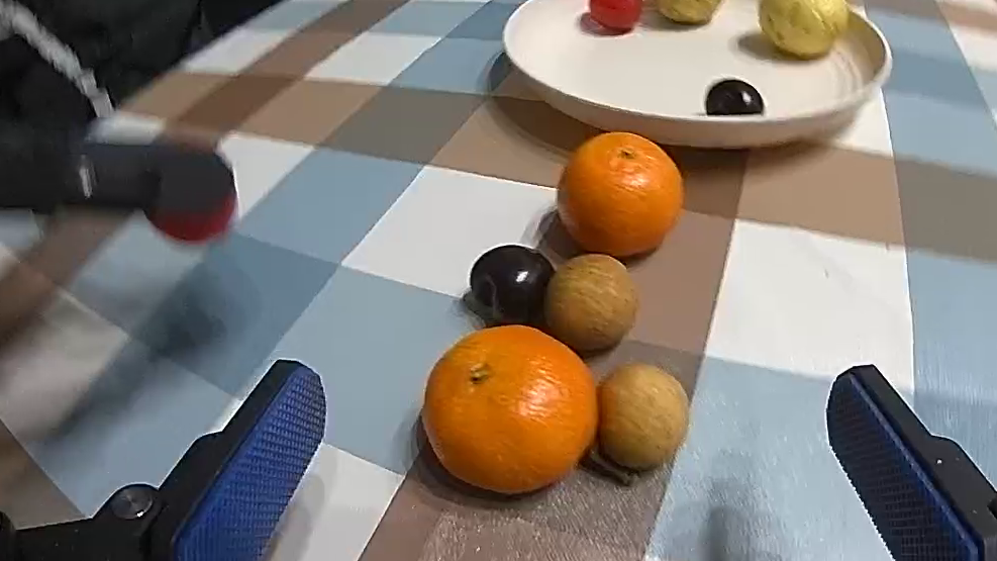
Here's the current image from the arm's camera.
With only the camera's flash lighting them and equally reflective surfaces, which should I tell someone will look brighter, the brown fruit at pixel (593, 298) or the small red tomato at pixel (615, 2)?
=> The brown fruit.
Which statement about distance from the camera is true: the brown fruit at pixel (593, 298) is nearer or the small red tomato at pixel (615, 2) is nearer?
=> The brown fruit is nearer.
